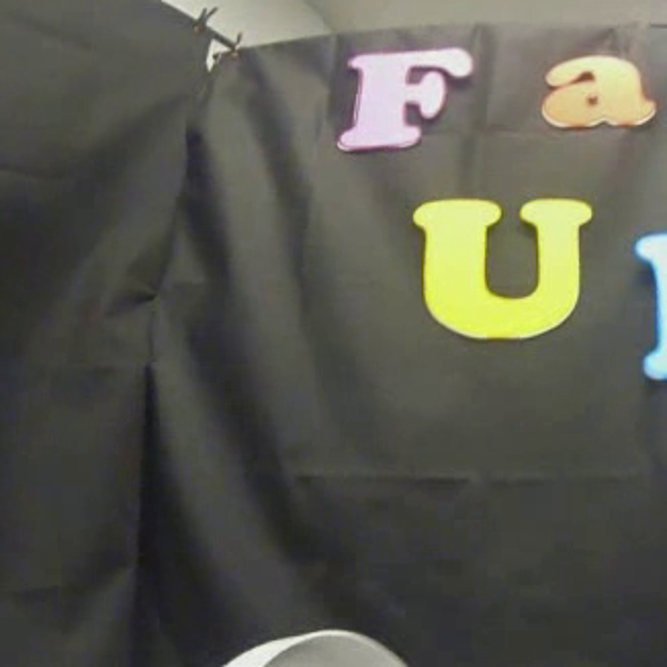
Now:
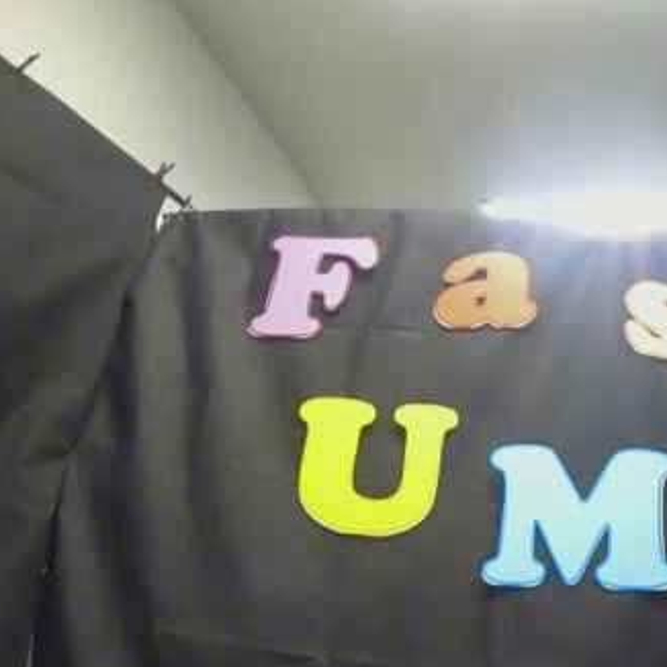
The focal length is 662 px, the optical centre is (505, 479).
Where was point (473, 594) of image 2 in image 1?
[635, 391]
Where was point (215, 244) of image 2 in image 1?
[282, 71]
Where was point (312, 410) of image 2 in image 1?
[427, 215]
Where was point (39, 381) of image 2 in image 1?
[108, 227]
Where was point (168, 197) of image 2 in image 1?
[214, 40]
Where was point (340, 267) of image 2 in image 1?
[432, 77]
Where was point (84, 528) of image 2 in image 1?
[184, 376]
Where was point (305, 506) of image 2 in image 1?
[436, 314]
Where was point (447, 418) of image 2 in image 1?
[578, 212]
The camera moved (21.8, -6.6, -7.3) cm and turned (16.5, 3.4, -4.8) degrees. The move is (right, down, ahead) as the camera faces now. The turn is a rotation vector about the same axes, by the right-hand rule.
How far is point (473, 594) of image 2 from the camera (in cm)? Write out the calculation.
Same point in image 1: (635, 391)
Lens distortion: too large to triangulate
Depth ≈ 116.8 cm
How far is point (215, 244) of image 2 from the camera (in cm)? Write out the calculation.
Same point in image 1: (282, 71)
Lens distortion: too large to triangulate
Depth ≈ 141.5 cm
